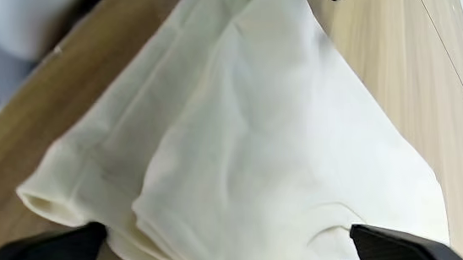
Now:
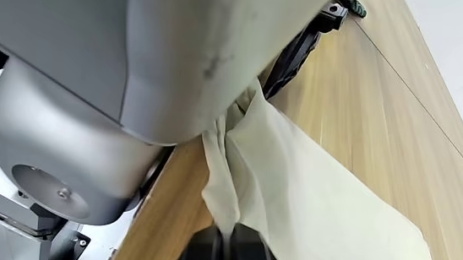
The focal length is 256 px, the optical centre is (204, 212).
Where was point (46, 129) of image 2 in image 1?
out of view
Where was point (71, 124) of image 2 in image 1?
out of view
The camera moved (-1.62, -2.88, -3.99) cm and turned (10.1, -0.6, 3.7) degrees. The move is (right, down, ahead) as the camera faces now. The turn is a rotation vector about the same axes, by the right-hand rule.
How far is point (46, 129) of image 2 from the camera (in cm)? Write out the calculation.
In image 1: out of view, so can't triangulate
Estimated depth ≈ 13.2 cm
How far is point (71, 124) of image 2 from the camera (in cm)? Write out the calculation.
In image 1: out of view, so can't triangulate
Estimated depth ≈ 13.1 cm
